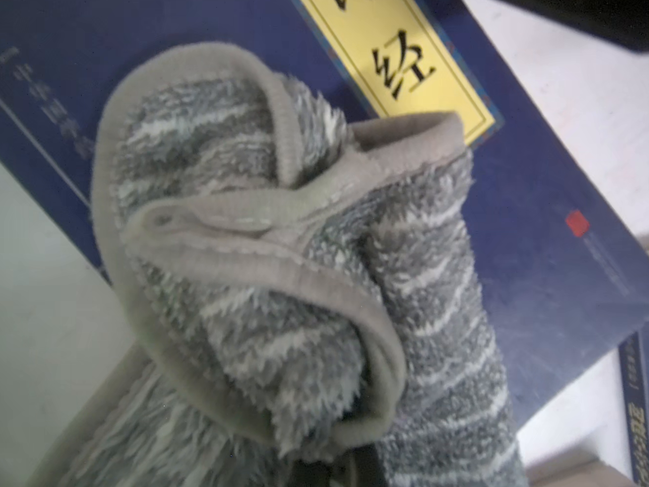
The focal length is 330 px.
[request] What distance separates the book at pixel <536, 224> from the camera?
a. 101 mm
b. 255 mm
c. 403 mm
d. 161 mm
[reply] a
[request] Which one is closer up, the point at <103, 483> or the point at <518, 53>?
a. the point at <103, 483>
b. the point at <518, 53>
[reply] a
[request] If I'm looking through this camera, how far away is the point at <68, 478>?
a. 43 mm
b. 63 mm
c. 92 mm
d. 134 mm
[reply] c
[request] depth of the point at <571, 439>
a. 255 mm
b. 122 mm
[reply] b
[request] distance from the book at pixel <536, 224> to the point at <103, 483>?
a. 202 mm
b. 420 mm
c. 291 mm
d. 140 mm
[reply] d
[request] In this image, which is closer: the point at <545, 474> or the point at <30, 16>?
a. the point at <545, 474>
b. the point at <30, 16>
[reply] b
